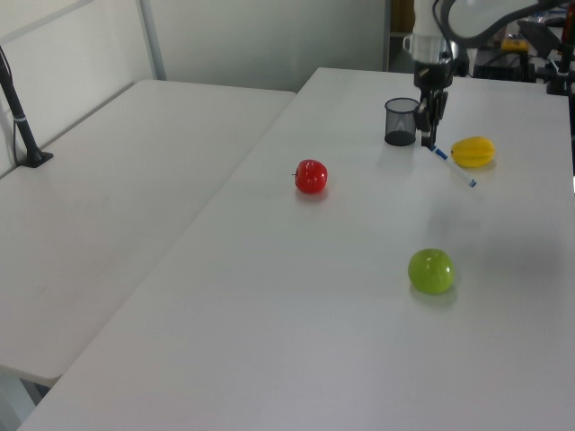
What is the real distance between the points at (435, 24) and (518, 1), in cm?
17.7
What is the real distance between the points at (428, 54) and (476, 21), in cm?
15.6
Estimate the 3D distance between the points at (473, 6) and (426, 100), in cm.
23.4
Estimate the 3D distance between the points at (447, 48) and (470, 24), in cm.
13.6
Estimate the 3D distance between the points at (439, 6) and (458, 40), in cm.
10.4
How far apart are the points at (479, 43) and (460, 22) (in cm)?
5.0
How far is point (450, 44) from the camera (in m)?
1.010
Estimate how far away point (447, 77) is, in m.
1.052
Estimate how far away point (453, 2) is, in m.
0.882
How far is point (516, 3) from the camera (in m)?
0.843
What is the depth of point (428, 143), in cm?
113.2
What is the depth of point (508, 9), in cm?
85.1
